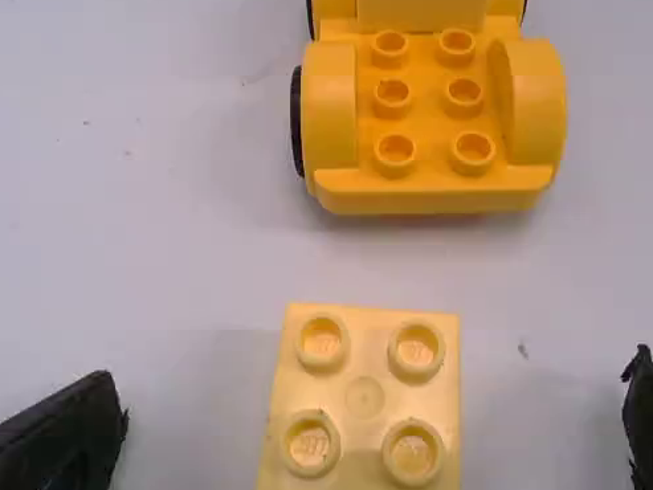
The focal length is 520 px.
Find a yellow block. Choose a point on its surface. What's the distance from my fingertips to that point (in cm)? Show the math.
Where the fingertips would meet: pixel (372, 395), depth ≈ 9.5 cm
Yellow block: pixel (363, 441), depth ≈ 8.3 cm
Forward = object depth - fingertip depth = 8.3 - 9.5 = -1.2 cm
Right of the fingertips ≈ -0.2 cm
Down from the fingertips ≈ 0.3 cm
Straight-line distance = √(forward² + right² + down²) = √((-1.2)² + (-0.2)² + 0.3²) = 1.3 cm
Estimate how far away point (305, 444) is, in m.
0.083
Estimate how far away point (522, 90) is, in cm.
10.8
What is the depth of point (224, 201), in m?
0.131
